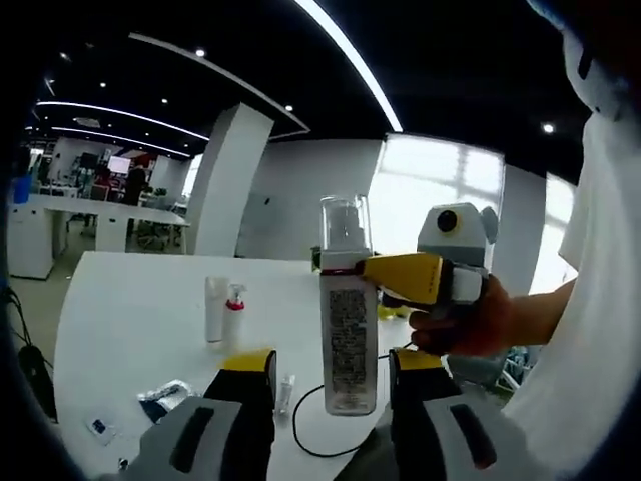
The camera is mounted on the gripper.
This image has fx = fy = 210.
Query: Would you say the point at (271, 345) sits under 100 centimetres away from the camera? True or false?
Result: True
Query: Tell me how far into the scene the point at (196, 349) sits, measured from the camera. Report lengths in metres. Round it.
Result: 0.39 metres
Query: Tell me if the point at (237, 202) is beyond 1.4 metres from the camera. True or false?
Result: True
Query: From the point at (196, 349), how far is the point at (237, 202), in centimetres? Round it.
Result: 282 centimetres
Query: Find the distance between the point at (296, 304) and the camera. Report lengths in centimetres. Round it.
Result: 87 centimetres
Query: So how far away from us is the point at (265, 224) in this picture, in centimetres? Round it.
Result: 349 centimetres
